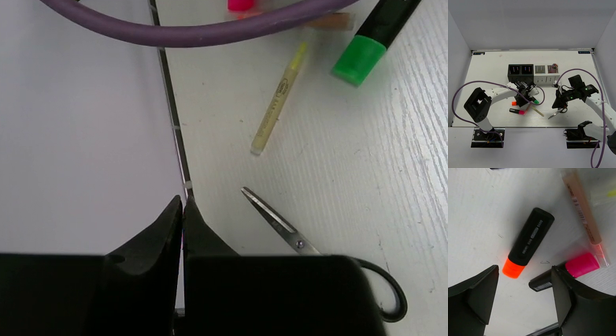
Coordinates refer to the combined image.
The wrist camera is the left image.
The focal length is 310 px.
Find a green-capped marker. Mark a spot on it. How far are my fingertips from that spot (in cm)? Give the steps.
Where the fingertips would meet: at (183, 204), depth ≈ 14.9 cm
Green-capped marker: at (373, 39), depth ≈ 23.7 cm
Ahead = object depth - fingertip depth = 23.7 - 14.9 = 8.8 cm
Right of the fingertips ≈ 14.4 cm
Down from the fingertips ≈ -11.8 cm
Straight-line distance = √(ahead² + right² + down²) = √(8.8² + 14.4² + (-11.8)²) = 20.6 cm
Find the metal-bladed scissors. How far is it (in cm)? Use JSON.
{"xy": [282, 226], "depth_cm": 27.5}
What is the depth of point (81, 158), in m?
0.401
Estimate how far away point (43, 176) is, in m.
0.437
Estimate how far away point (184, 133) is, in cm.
33.1
